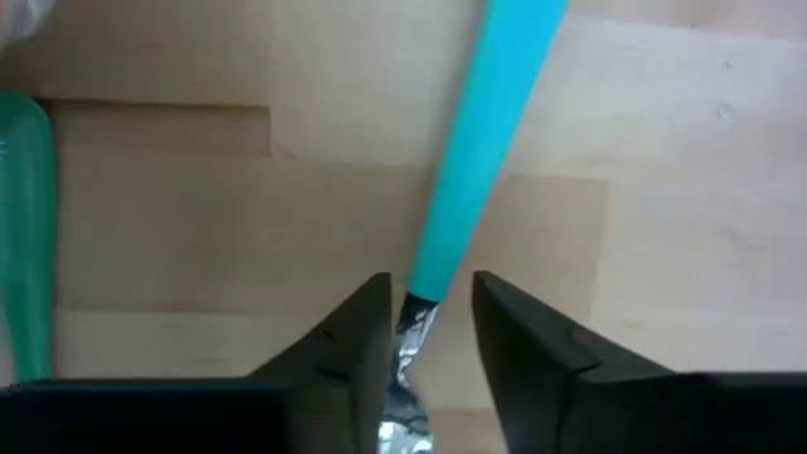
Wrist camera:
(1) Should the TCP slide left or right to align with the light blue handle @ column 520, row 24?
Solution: Right, judging by the image.
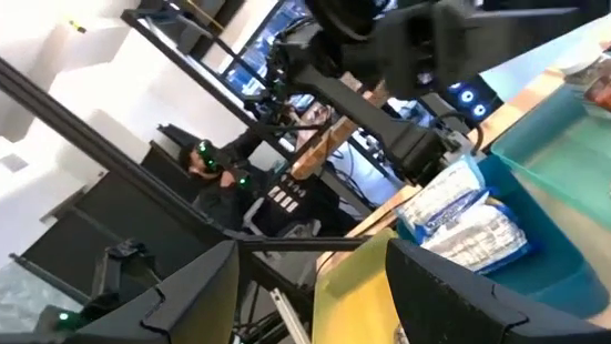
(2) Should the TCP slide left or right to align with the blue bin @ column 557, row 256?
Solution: Right, judging by the image.
